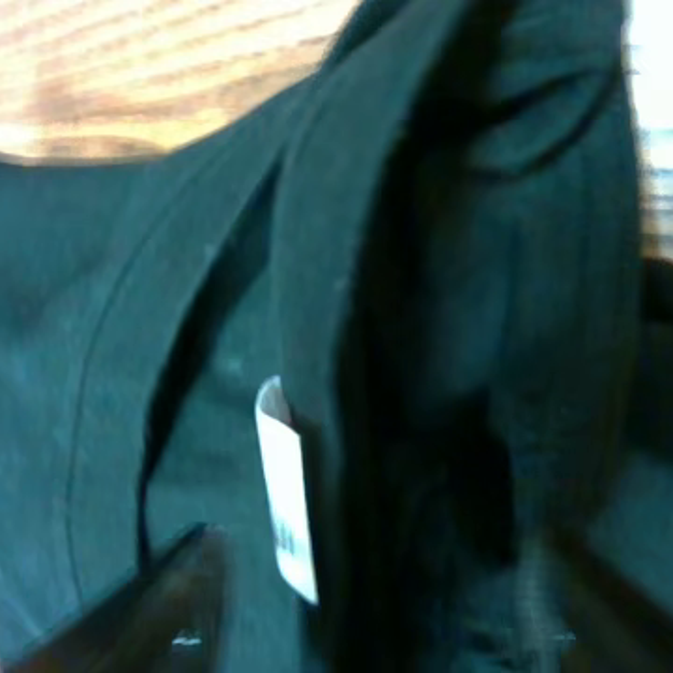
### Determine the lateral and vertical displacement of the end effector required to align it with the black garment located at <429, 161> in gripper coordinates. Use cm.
right by 1.1 centimetres; up by 5.2 centimetres

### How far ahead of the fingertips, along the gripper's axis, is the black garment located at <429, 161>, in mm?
roughly 55 millimetres

